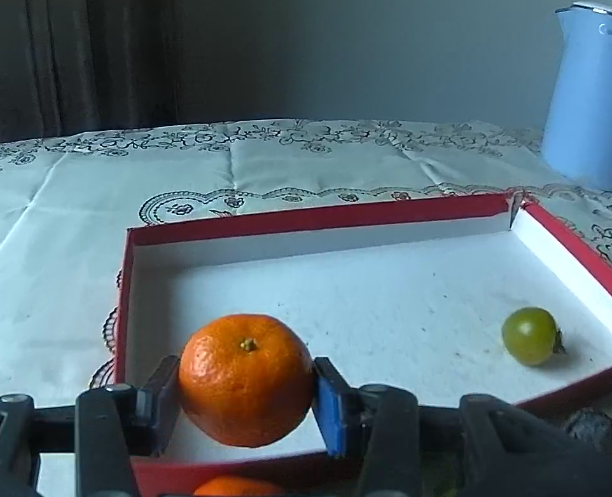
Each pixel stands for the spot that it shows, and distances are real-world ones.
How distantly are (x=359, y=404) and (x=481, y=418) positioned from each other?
0.102 ft

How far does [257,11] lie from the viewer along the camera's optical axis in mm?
1141

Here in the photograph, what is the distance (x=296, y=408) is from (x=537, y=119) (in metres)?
1.252

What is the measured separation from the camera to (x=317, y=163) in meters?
0.510

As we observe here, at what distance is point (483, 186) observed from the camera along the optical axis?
0.489 metres

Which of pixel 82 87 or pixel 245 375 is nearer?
pixel 245 375

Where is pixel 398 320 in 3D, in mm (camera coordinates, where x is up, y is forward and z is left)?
(-44, 286, -57)

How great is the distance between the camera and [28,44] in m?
0.719

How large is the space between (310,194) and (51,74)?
674 mm

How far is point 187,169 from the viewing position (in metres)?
0.477

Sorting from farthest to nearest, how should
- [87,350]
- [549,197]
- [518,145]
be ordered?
[518,145] > [549,197] > [87,350]

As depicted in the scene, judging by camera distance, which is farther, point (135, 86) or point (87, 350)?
point (135, 86)

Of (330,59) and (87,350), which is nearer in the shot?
(87,350)

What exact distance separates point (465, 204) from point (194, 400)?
0.304m

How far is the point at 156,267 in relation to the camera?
1.019 ft

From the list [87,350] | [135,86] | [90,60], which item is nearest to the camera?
[87,350]

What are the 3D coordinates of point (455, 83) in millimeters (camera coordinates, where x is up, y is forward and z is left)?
(427, 1149, -398)

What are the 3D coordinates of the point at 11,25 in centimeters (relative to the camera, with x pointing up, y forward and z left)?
(40.9, 66.2, 51.6)

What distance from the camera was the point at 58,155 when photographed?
50.5 cm

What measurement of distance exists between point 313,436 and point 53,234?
0.916 feet

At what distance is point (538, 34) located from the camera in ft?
3.387

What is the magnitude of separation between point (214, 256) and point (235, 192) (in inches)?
5.02

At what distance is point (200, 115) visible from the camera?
1311 millimetres
